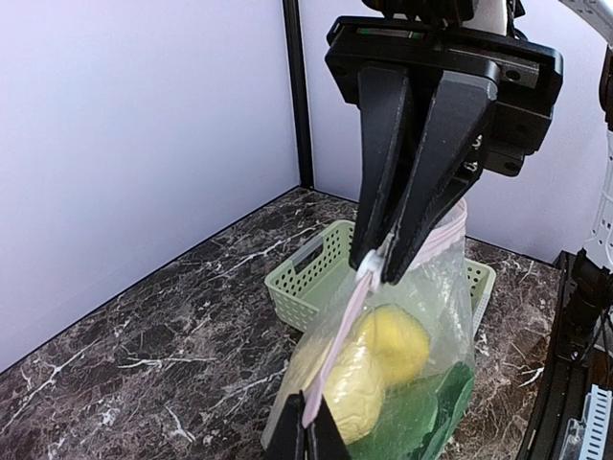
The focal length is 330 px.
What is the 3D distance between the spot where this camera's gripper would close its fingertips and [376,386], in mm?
103

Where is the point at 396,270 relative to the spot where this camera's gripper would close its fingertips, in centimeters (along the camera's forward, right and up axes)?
(2.2, 3.3, 4.0)

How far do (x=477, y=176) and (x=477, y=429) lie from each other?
0.350 meters

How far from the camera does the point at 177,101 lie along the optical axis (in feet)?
2.001

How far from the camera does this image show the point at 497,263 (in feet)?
1.870

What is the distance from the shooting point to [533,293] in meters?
0.484

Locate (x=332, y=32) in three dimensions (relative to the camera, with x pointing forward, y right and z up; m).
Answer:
(0.127, 0.015, 0.088)

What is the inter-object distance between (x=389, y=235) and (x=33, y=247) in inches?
24.11

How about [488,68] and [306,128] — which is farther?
[306,128]

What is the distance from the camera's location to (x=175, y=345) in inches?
18.92

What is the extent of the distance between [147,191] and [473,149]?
62.8 centimetres

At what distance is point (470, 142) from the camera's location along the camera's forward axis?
101 millimetres

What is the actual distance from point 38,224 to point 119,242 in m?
0.175

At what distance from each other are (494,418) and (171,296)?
566mm

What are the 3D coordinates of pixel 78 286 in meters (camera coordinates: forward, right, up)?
(0.544, -0.436, -0.108)

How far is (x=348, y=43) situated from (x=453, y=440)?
1.352ft

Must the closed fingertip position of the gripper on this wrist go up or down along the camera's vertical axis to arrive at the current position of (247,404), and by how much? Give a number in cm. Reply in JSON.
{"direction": "down", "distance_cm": 17.4}

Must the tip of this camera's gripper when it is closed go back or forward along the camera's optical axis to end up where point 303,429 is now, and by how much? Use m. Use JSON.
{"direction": "back", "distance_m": 0.021}

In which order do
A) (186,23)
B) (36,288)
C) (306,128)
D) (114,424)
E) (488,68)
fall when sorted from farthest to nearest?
(306,128) → (186,23) → (36,288) → (114,424) → (488,68)

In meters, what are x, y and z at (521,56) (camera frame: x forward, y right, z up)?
(0.091, 0.084, 0.066)

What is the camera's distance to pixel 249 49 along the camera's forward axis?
0.698 meters

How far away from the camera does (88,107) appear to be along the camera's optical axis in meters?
0.475

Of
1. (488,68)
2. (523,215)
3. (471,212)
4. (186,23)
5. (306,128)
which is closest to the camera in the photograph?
(488,68)

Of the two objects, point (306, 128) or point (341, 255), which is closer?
point (341, 255)

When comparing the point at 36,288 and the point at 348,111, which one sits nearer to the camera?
the point at 36,288

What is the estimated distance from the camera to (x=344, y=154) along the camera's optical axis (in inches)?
34.14

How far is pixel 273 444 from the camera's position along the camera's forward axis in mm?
64
